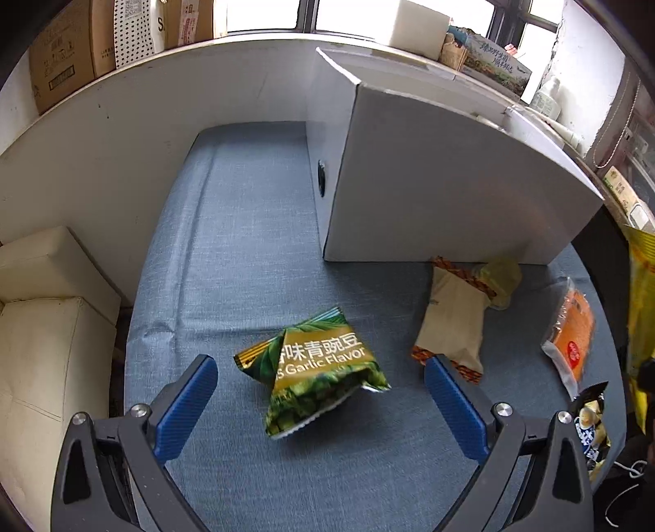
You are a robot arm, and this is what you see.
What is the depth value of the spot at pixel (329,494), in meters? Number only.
0.098

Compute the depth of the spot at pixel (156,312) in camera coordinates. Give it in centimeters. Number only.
13.8

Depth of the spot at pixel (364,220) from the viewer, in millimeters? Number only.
143

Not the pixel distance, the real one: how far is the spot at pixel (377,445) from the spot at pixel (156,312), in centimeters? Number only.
15.7

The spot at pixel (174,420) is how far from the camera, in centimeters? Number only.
6.5

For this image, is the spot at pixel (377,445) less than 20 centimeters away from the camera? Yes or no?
yes

